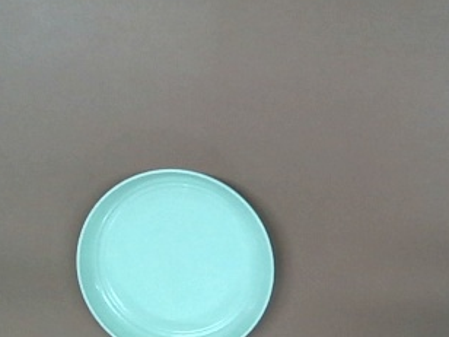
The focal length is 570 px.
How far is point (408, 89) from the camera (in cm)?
54.3
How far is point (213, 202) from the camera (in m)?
0.56
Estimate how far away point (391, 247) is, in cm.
57.1
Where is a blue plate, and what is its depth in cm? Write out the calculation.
Pixel: (175, 261)
Opposite edges: (77, 265), (273, 265)
Size in pixels = 273 - 77 = 196 px
True size: about 19.8 cm
Distance = focal length * true size / size in pixels = 570 * 19.8 / 196 = 57.6 cm
